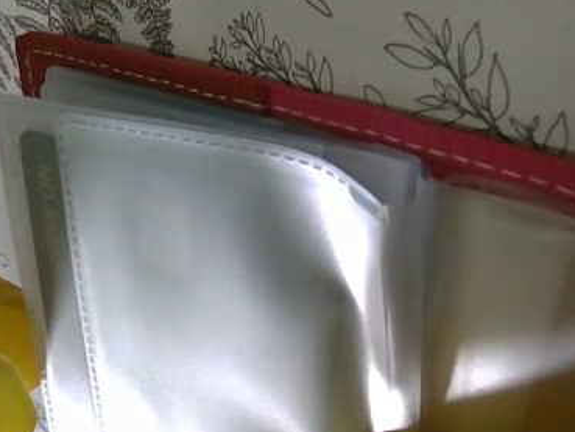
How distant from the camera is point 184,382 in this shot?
101 millimetres

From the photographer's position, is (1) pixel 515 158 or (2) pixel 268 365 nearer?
(1) pixel 515 158

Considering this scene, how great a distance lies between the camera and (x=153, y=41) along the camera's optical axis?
0.098m

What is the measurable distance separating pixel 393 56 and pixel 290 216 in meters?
0.023

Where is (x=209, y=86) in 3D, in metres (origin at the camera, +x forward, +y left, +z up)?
(0.091, 0.012, 0.019)

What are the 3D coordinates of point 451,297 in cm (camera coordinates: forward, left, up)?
(7.3, -2.0, -1.0)

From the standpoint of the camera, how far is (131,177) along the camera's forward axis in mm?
87

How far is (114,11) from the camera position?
0.103 meters

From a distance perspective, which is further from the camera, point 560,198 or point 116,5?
point 116,5

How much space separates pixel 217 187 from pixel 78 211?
1.09 inches

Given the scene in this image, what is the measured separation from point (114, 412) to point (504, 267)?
83 mm

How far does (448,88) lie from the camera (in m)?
0.068

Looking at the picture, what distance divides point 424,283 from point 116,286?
52mm

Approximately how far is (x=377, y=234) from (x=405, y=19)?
0.025 m

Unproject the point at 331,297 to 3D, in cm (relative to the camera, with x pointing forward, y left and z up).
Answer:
(7.8, -0.6, -1.0)

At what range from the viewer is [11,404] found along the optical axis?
3.54 inches

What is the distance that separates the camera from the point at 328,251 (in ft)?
0.249

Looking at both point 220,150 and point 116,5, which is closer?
point 220,150

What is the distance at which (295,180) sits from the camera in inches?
2.91

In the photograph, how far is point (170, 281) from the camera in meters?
0.093
